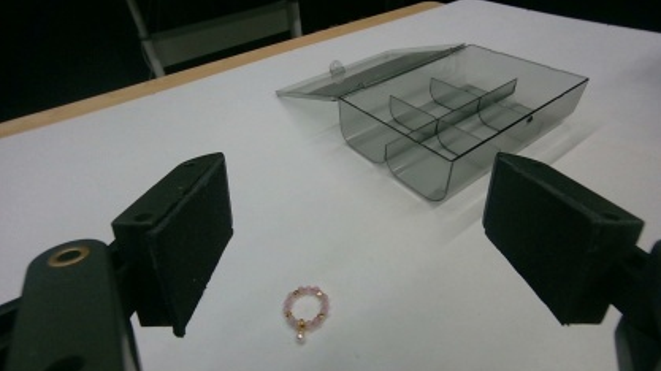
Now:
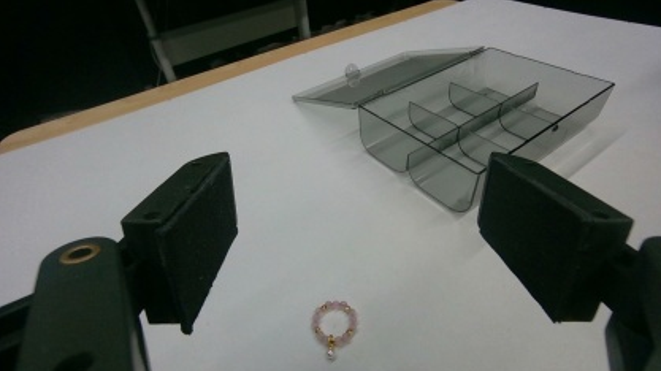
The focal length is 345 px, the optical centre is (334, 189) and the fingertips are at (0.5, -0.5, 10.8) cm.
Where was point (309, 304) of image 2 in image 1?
[283, 291]
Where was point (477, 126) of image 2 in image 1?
[457, 119]
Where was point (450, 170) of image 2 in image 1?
[429, 161]
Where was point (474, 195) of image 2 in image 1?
[449, 184]
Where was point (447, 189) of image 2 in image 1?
[424, 179]
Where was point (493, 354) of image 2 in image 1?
[463, 337]
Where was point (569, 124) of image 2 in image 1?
[544, 117]
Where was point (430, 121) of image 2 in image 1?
[411, 114]
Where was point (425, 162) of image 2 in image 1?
[404, 153]
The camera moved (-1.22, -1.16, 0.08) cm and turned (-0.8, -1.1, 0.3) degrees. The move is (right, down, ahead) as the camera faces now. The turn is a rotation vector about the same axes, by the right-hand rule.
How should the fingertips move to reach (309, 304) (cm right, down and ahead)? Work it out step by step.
In image 1: (283, 291)
Lens distortion: small
Without the rotation = (283, 291) rotated by (0.8, 1.1, -0.3) degrees = (290, 286)
Disparity in x = 290 - 309 = -19 px
Pixels from centre = 290 - 334 = -44 px
Depth = (focal length * move right - pixels from centre * move ahead) / disparity = (345 * (-1.22) - (-44) * 0.08) / (-19) = (-420.9 - (-3.52)) / (-19) = -417.38 / (-19) = 22.0 cm
Right of the camera = (x - centre x) * depth / focal length = (309 - 334) * 22.0 / 345 = -1.6 cm
Down from the camera = (y - centre y) * depth / focal length = (304 - 189) * 22.0 / 345 = 7.3 cm
From the fingertips = (right, down, depth) - fingertips = (-1.6, 7.3, 22.0) - (0.5, -0.5, 10.8) = (-2.1, 7.8, 11.2) cm
Between the fingers? no
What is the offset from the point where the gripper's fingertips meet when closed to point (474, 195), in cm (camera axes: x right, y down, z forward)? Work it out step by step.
In image 1: (449, 184)
Lens distortion: small
Without the rotation = (449, 184) rotated by (0.8, 1.1, -0.3) degrees = (456, 179)
Disparity in x = 456 - 474 = -18 px
Pixels from centre = 456 - 334 = 122 px
Depth = (focal length * move right - pixels from centre * move ahead) / disparity = (345 * (-1.22) - 122 * 0.08) / (-18) = (-420.9 - 9.76) / (-18) = -430.66 / (-18) = 23.9 cm
Right of the camera = (x - centre x) * depth / focal length = (474 - 334) * 23.9 / 345 = 9.7 cm
Down from the camera = (y - centre y) * depth / focal length = (195 - 189) * 23.9 / 345 = 0.4 cm
From the fingertips = (right, down, depth) - fingertips = (9.7, 0.4, 23.9) - (0.5, -0.5, 10.8) = (9.2, 0.9, 13.1) cm
Between the fingers? no
